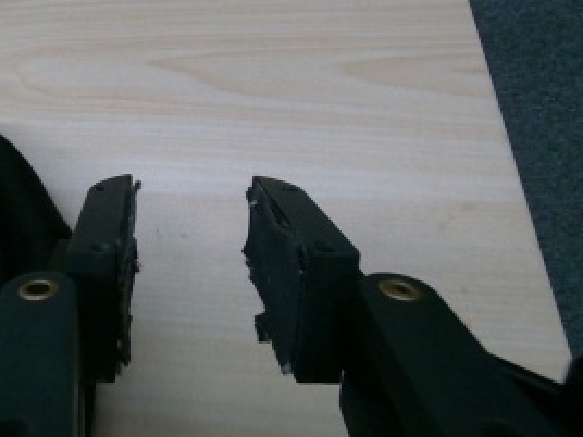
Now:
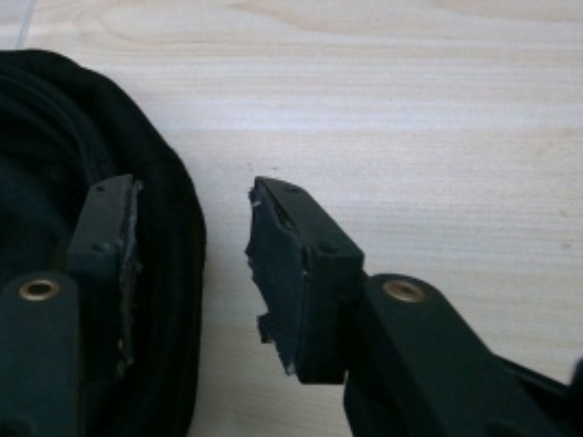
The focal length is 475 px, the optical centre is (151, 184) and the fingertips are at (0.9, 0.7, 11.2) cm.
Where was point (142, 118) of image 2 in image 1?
[37, 183]
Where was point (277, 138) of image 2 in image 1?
[187, 203]
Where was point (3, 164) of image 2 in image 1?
out of view
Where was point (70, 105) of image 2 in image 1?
out of view
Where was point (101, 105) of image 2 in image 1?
out of view
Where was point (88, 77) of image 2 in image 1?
out of view
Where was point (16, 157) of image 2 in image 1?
out of view
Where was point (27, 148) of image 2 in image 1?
out of view
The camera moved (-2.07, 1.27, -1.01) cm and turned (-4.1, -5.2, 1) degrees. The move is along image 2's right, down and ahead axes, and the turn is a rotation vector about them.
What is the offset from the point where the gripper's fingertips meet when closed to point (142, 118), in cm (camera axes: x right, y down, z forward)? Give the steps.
Same point in image 1: (37, 183)
Lens distortion: small
Corrected for the turn = (37, 183) rotated by (4.1, 5.2, -1) degrees = (81, 151)
Disparity in x = 81 - 142 = -61 px
Pixels from centre = 81 - 151 = -70 px
Depth = (focal length * move right - pixels from centre * move ahead) / disparity = (475 * (-2.07) - (-70) * (-1.01)) / (-61) = (-983.25 - 70.7) / (-61) = -1053.95 / (-61) = 17.3 cm
Right of the camera = (x - centre x) * depth / focal length = (142 - 151) * 17.3 / 475 = -0.3 cm
Down from the camera = (y - centre y) * depth / focal length = (118 - 184) * 17.3 / 475 = -2.4 cm
From the fingertips = (right, down, depth) - fingertips = (-0.3, -2.4, 17.3) - (0.9, 0.7, 11.2) = (-1.2, -3.1, 6.1) cm
Between the fingers? no
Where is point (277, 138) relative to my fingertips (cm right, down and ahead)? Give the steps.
Same point in image 1: (187, 203)
Lens distortion: small
Corrected for the turn = (187, 203) rotated by (4.1, 5.2, -1) degrees = (231, 168)
Disparity in x = 231 - 277 = -46 px
Pixels from centre = 231 - 151 = 80 px
Depth = (focal length * move right - pixels from centre * move ahead) / disparity = (475 * (-2.07) - 80 * (-1.01)) / (-46) = (-983.25 - (-80.8)) / (-46) = -902.45 / (-46) = 19.6 cm
Right of the camera = (x - centre x) * depth / focal length = (277 - 151) * 19.6 / 475 = 5.2 cm
Down from the camera = (y - centre y) * depth / focal length = (138 - 184) * 19.6 / 475 = -1.9 cm
From the fingertips = (right, down, depth) - fingertips = (5.2, -1.9, 19.6) - (0.9, 0.7, 11.2) = (4.3, -2.6, 8.4) cm
Between the fingers? no
